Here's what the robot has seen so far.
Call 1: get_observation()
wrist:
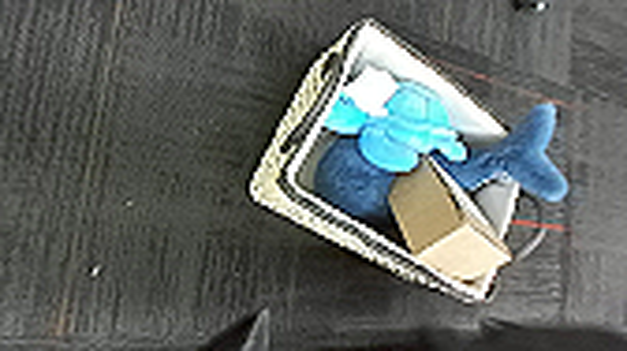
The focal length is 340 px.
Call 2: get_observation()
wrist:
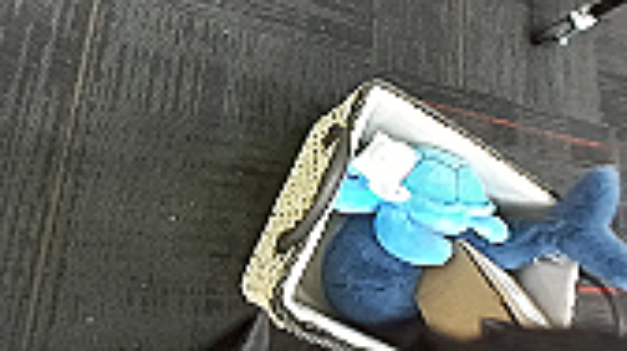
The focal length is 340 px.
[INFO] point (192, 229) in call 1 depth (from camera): 20.9 inches
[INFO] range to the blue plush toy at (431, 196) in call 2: 15.2 inches
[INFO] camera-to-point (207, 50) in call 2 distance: 19.4 inches
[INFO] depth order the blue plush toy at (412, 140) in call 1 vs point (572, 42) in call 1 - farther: point (572, 42) in call 1
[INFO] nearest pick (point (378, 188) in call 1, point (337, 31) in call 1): point (378, 188) in call 1
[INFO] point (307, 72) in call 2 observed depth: 21.4 inches
